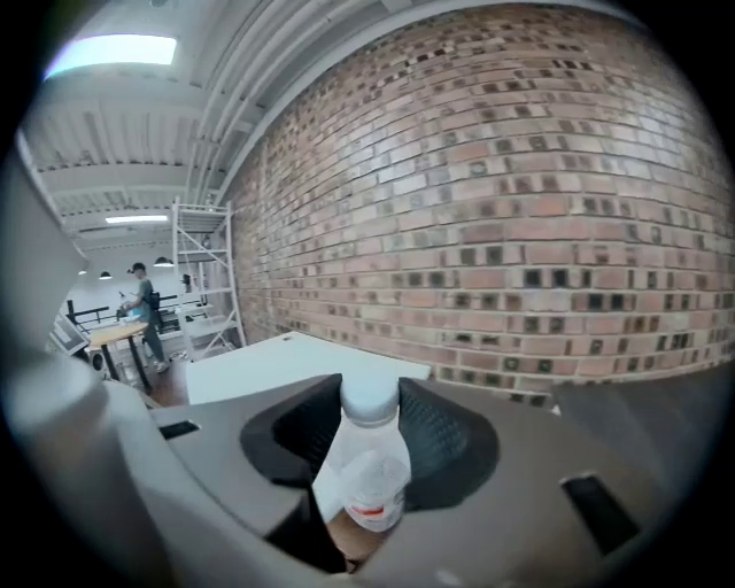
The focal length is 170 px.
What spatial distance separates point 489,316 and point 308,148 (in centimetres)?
109.3

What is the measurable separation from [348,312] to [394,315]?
0.21m

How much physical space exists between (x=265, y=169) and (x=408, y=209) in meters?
1.22

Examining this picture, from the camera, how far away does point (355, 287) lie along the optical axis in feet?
2.20

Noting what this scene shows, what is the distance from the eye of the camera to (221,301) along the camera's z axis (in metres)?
2.23

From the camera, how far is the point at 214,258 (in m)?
1.59

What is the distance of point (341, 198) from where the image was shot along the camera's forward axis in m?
0.65

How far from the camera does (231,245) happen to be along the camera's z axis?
166.2cm

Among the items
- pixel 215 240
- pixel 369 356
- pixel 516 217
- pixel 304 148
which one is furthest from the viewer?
pixel 215 240

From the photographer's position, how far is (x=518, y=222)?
1.118 ft

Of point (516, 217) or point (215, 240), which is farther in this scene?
point (215, 240)

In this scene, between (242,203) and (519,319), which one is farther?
(242,203)

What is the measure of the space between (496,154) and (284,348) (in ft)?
3.50

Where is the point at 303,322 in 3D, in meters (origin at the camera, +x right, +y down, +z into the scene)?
(-0.364, 0.173, 0.920)

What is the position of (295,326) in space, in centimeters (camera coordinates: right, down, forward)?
(-44.2, 21.4, 98.2)

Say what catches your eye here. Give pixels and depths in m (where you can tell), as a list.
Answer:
- person (142, 298)
- bottle (368, 466)
- white table (270, 361): 0.621 m
- rack (208, 276): 2.443 m

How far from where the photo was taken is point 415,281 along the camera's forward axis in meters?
0.53

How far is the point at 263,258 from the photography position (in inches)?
44.81
